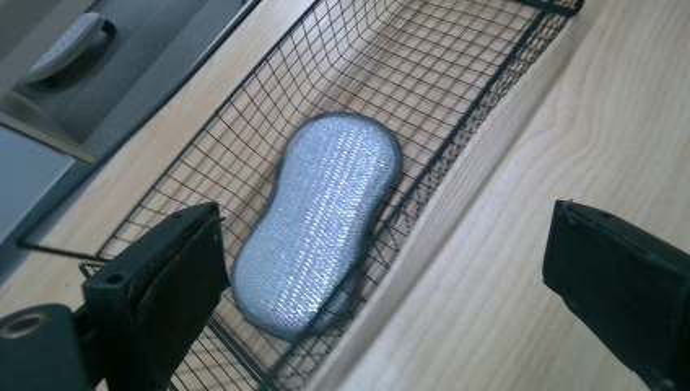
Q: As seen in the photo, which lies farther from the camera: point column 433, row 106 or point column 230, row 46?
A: point column 230, row 46
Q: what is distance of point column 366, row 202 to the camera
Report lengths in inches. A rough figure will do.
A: 10
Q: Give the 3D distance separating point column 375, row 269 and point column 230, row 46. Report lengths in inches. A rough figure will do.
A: 12
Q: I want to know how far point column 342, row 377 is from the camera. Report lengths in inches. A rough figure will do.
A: 9
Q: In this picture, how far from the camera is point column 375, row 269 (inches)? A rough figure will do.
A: 10
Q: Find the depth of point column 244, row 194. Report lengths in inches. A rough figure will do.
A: 12
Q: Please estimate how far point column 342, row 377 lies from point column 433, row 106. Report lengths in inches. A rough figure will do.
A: 9
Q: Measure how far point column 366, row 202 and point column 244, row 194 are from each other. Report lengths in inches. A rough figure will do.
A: 5
